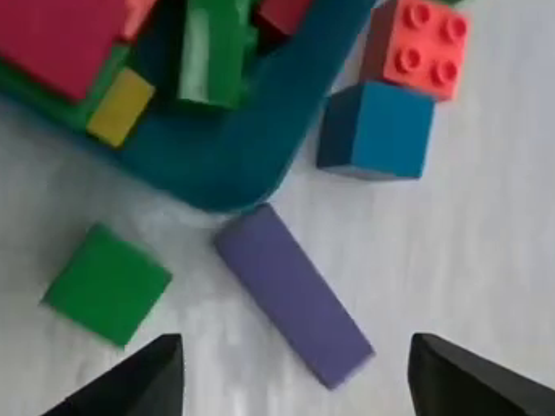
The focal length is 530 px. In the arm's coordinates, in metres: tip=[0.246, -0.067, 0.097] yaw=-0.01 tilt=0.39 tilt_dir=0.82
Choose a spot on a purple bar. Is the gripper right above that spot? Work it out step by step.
Purple bar: at (293, 318)
Where the gripper would land: (194, 302)
Gap right in the picture ≈ 0.038 m
Gap up in the picture ≈ -0.007 m
Picture right, in the arm's axes = (cos(yaw), sin(yaw)) = (cos(-0.01), sin(-0.01)) = (1.000, -0.010)
Picture up, in the arm's axes = (-sin(yaw), cos(yaw)) = (0.010, 1.000)
Move = gap right × picture right + gap up × picture up = 0.038 × (1.000, -0.010) + (-0.007) × (0.010, 1.000) = (0.038, -0.007) m
Target = tip + move = (0.246, -0.067) + (0.038, -0.007) = (0.284, -0.074) m
Distance to move = √(0.038² + (-0.007)²) = 0.039 m
Lined up (within 0.02 m)? 0.039 ≥ 0.02, so no
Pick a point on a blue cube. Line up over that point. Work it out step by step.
Blue cube: at (376, 128)
Where the gripper would land: (194, 302)
Gap right in the picture ≈ 0.060 m
Gap up in the picture ≈ 0.065 m
Picture right, in the arm's axes = (cos(yaw), sin(yaw)) = (cos(-0.01), sin(-0.01)) = (1.000, -0.010)
Picture up, in the arm's axes = (-sin(yaw), cos(yaw)) = (0.010, 1.000)
Move = gap right × picture right + gap up × picture up = 0.060 × (1.000, -0.010) + 0.065 × (0.010, 1.000) = (0.061, 0.064) m
Target = tip + move = (0.246, -0.067) + (0.061, 0.064) = (0.307, -0.003) m
Distance to move = √(0.061² + 0.064²) = 0.088 m
Lined up to begin with (within 0.02 m)? 0.088 ≥ 0.02, so no
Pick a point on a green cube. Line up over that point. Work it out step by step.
Green cube: at (105, 284)
Where the gripper would land: (194, 302)
Gap right in the picture ≈ -0.035 m
Gap up in the picture ≈ 0.011 m
Picture right, in the arm's axes = (cos(yaw), sin(yaw)) = (cos(-0.01), sin(-0.01)) = (1.000, -0.010)
Picture up, in the arm's axes = (-sin(yaw), cos(yaw)) = (0.010, 1.000)
Move = gap right × picture right + gap up × picture up = -0.035 × (1.000, -0.010) + 0.011 × (0.010, 1.000) = (-0.035, 0.011) m
Target = tip + move = (0.246, -0.067) + (-0.035, 0.011) = (0.211, -0.056) m
Distance to move = √((-0.035)² + 0.011²) = 0.037 m
Lined up to begin with (within 0.02 m)? 0.037 ≥ 0.02, so no
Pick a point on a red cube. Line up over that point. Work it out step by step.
Red cube: at (421, 42)
Where the gripper would land: (194, 302)
Gap right in the picture ≈ 0.083 m
Gap up in the picture ≈ 0.100 m
Picture right, in the arm's axes = (cos(yaw), sin(yaw)) = (cos(-0.01), sin(-0.01)) = (1.000, -0.010)
Picture up, in the arm's axes = (-sin(yaw), cos(yaw)) = (0.010, 1.000)
Move = gap right × picture right + gap up × picture up = 0.083 × (1.000, -0.010) + 0.100 × (0.010, 1.000) = (0.084, 0.099) m
Target = tip + move = (0.246, -0.067) + (0.084, 0.099) = (0.330, 0.032) m
Distance to move = √(0.084² + 0.099²) = 0.130 m
Lined up to begin with (within 0.02 m)? 0.130 ≥ 0.02, so no
